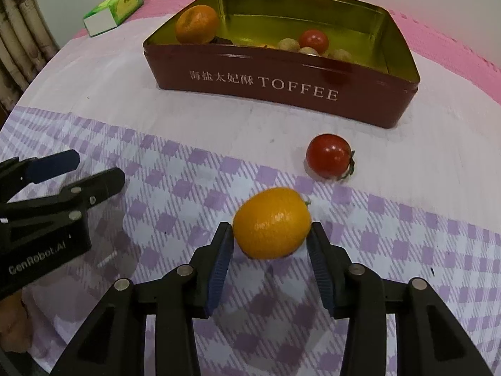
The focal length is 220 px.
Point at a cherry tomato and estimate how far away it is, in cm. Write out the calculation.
Location: (328, 155)
Opposite edges: (305, 157), (353, 157)
Size in the image = 353 - 305 = 48 px
Actual size ~ 3.0 cm
Depth = focal length * actual size / size in the image = 220 * 3.0 / 48 = 13.8 cm
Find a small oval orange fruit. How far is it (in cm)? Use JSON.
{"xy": [272, 223], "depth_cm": 9.8}
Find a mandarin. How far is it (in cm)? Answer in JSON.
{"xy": [197, 24], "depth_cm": 14.2}
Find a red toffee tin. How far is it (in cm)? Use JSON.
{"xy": [281, 88], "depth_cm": 15.7}
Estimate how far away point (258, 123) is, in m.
0.162
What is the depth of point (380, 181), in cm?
14.0
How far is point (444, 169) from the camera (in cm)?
14.4
